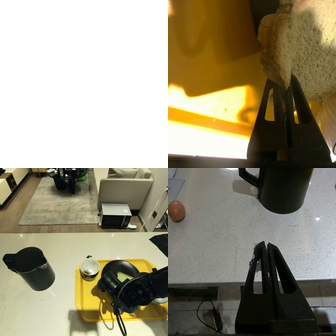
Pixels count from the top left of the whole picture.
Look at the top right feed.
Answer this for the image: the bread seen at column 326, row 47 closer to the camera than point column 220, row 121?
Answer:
Yes.
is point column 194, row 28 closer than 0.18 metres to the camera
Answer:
Yes.
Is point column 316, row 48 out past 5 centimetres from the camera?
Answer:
Yes.
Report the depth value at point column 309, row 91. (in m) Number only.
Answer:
0.152
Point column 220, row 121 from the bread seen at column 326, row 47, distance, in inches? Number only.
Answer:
5.1
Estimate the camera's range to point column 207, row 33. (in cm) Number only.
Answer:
10.9
